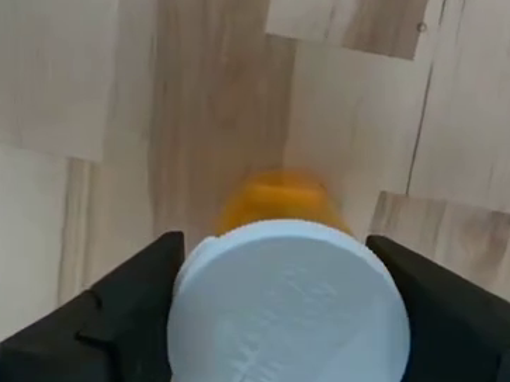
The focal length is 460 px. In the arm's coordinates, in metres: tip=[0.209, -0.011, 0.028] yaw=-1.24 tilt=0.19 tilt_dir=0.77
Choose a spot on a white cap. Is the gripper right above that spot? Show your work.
White cap: at (288, 319)
Spot straight below the gripper: (282, 260)
Offset right in the image ≈ 0.001 m
Offset up in the image ≈ 0.000 m
Image right, in the arm's axes = (cos(yaw), sin(yaw)) = (cos(-1.24), sin(-1.24)) = (0.325, -0.946)
Image up, in the arm's axes = (-sin(yaw), cos(yaw)) = (0.946, 0.325)
Move = offset right · image right + offset up · image up = 0.001 · (0.325, -0.946) + 0.000 · (0.946, 0.325) = (0.000, -0.001) m
Target = tip + move = (0.209, -0.011) + (0.000, -0.001) = (0.209, -0.012) m
Distance to move = √(0.000² + (-0.001)²) = 0.001 m
Lined up (within 0.02 m)? 0.001 < 0.02, so yes
